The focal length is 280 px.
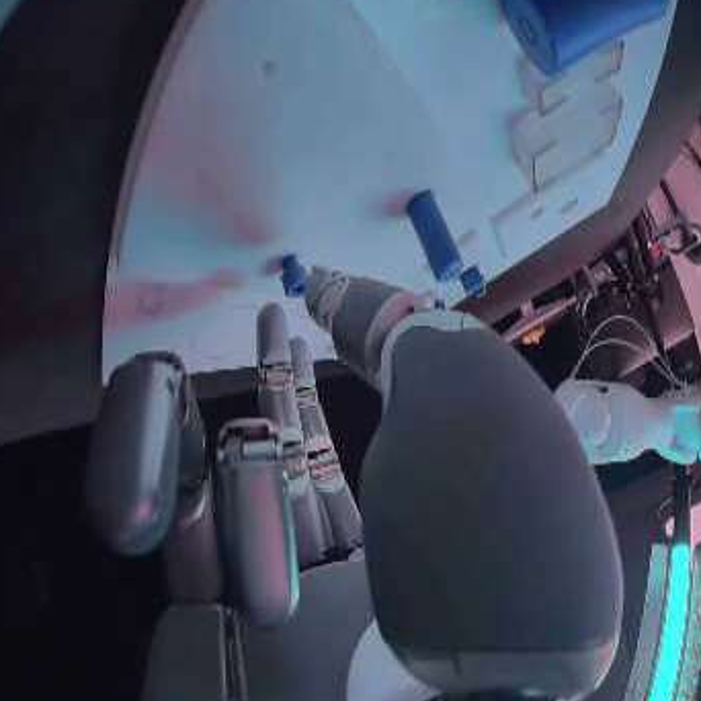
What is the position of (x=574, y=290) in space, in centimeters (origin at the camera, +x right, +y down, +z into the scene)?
(129.9, -33.0, 127.7)

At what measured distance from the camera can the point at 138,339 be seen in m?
0.144

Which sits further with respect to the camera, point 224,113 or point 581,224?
point 581,224

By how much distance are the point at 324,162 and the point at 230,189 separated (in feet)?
0.132

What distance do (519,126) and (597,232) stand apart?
1.373ft

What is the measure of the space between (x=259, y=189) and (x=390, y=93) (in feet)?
0.201

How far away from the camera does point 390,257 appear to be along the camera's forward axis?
7.88 inches

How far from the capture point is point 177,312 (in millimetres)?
146

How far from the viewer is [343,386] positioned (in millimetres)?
502

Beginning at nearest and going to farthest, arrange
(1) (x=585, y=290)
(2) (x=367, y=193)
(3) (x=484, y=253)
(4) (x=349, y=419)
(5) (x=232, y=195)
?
(5) (x=232, y=195) → (2) (x=367, y=193) → (3) (x=484, y=253) → (4) (x=349, y=419) → (1) (x=585, y=290)

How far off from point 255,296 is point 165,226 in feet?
0.252

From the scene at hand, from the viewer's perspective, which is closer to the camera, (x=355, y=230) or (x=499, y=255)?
(x=355, y=230)

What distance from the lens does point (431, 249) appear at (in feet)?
0.425

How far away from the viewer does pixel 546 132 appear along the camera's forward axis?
109mm

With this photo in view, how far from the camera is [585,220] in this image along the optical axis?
28.4 cm

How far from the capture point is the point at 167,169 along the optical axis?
8.1cm

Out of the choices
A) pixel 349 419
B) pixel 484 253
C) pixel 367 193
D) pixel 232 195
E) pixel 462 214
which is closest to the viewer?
pixel 232 195

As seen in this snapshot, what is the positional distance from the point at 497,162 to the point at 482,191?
0.077ft

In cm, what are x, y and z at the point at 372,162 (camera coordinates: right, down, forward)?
(0.9, -7.1, 12.1)

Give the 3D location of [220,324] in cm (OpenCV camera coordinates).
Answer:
(-9.0, -1.6, 18.0)

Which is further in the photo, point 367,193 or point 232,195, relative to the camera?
point 367,193

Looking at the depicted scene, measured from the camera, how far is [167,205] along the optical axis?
0.092 m

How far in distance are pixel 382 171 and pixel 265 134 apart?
0.060 metres
